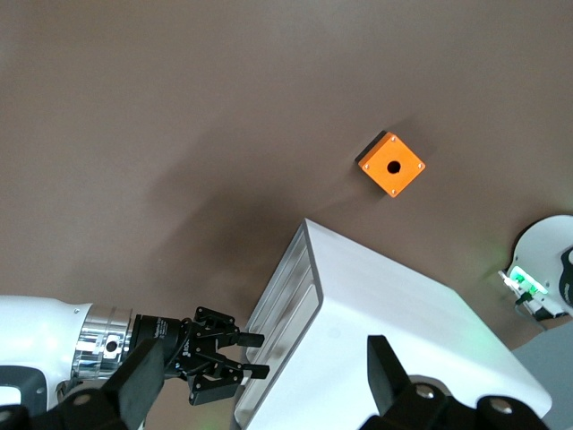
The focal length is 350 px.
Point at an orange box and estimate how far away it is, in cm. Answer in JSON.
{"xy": [387, 160], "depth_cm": 55.1}
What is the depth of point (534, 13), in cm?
52.8
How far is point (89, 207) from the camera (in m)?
0.643
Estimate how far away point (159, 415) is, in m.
0.847
